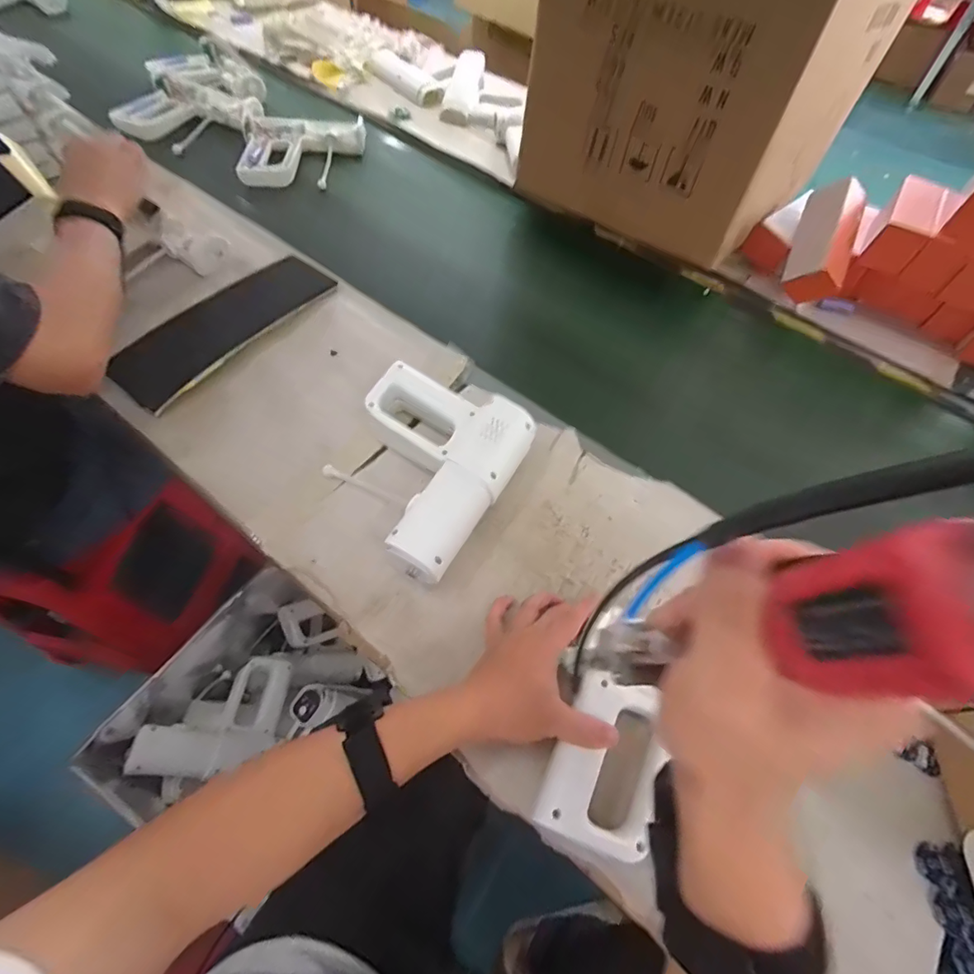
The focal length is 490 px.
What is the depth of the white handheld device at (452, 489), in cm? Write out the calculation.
Edge pixels: (518, 404), (406, 572)
Physical size ≈ 22.0 cm
Size in the image = sqrt((518 - 406)^2 + (572 - 404)^2) = 202 px
Depth = focal length * physical size / size in the image = 490 * 22.0 / 202 = 53.4 cm
